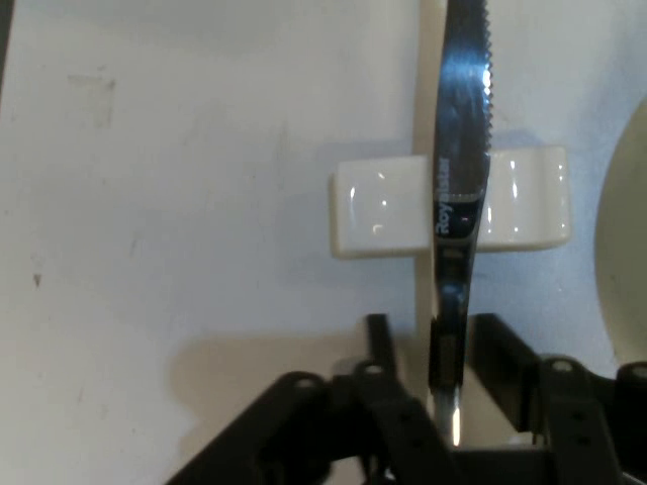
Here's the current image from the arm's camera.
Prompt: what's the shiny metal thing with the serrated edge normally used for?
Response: cutting food

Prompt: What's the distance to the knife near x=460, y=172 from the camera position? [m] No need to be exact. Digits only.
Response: 0.19

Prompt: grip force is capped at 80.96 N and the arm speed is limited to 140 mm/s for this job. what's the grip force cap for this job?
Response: the grip force is capped at 80.96 N.

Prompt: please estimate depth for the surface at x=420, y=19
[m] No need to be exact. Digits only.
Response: 0.22

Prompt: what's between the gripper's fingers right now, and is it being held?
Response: the lower end of a metal knife is between the open fingers, but it doesn't look clamped.

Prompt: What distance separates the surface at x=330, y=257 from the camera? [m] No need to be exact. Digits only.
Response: 0.22

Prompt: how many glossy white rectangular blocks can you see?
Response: just one

